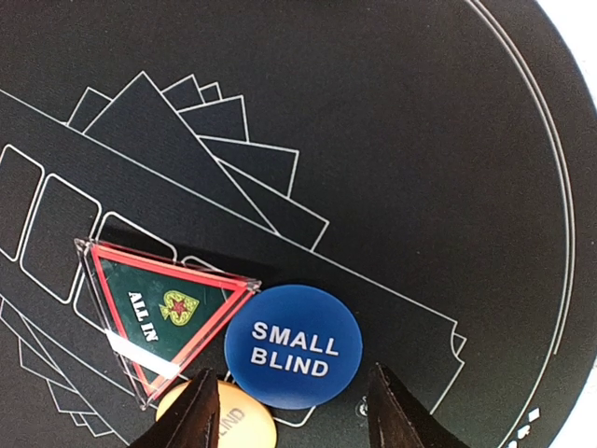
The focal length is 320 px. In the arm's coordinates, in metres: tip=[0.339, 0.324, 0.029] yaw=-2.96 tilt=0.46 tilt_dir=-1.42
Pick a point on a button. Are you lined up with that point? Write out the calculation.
Button: pixel (293, 347)
Going straight down, the gripper lands at: (293, 370)
Gap right in the picture: about 0.000 m
Gap up in the picture: about 0.009 m
Picture right, in the arm's axes = (cos(yaw), sin(yaw)) = (cos(-2.96), sin(-2.96)) = (-0.984, -0.181)
Picture up, in the arm's axes = (-sin(yaw), cos(yaw)) = (0.181, -0.984)
Move = gap right * picture right + gap up * picture up = 0.000 * (-0.984, -0.181) + 0.009 * (0.181, -0.984) = (0.002, -0.009) m
Goal = tip + move = (0.339, 0.324) + (0.002, -0.009) = (0.341, 0.315) m
Length of the move = sqrt(0.002^2 + (-0.009)^2) = 0.009 m
Lined up (within 0.02 m)? 0.009 < 0.02, so yes
